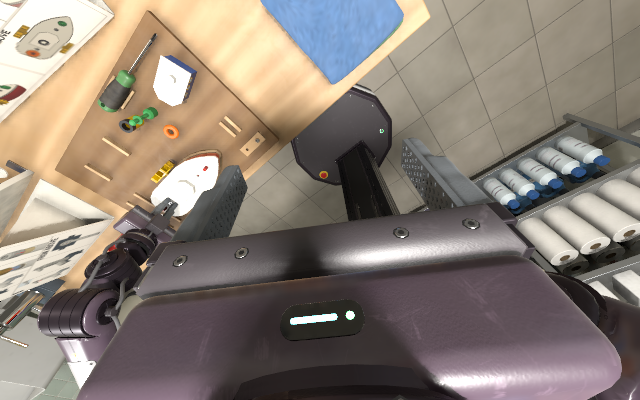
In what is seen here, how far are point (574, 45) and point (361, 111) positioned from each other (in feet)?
3.810

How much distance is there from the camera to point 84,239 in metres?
0.720

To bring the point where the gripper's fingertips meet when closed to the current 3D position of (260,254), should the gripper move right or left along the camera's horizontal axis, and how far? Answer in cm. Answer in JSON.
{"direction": "left", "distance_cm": 1.9}

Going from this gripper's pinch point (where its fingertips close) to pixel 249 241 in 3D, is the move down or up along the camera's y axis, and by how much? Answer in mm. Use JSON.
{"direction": "down", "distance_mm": 39}

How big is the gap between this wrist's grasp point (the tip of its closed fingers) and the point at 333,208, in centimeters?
160.7

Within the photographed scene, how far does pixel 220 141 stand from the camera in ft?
1.881

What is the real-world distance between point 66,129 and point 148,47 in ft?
1.075

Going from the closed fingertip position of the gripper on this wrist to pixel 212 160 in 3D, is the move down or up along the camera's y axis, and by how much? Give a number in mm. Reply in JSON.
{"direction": "up", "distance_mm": 69}

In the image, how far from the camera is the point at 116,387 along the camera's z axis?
4.8cm

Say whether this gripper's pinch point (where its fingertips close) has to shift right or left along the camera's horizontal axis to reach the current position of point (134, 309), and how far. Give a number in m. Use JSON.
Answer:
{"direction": "left", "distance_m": 0.051}

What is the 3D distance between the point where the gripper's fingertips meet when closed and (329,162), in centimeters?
109.1

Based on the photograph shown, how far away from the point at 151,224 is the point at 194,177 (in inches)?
5.61

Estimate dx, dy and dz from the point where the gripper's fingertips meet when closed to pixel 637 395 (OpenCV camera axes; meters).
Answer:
(0.239, 0.172, 0.013)

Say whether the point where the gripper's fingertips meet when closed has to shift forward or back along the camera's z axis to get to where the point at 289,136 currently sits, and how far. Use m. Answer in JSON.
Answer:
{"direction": "forward", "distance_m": 0.426}

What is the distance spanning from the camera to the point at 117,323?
38.7 centimetres

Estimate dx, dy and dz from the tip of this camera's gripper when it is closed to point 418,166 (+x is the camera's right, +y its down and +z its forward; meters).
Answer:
(0.055, 0.006, -0.032)

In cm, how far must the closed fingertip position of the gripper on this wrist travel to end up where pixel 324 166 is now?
110.1

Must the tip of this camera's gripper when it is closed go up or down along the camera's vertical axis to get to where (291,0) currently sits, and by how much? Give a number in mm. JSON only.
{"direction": "up", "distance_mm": 324}

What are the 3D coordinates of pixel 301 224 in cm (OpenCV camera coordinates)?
(-14.8, 19.6, 185.2)

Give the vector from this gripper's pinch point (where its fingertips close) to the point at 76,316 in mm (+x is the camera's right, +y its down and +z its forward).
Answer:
(-362, 198, 182)
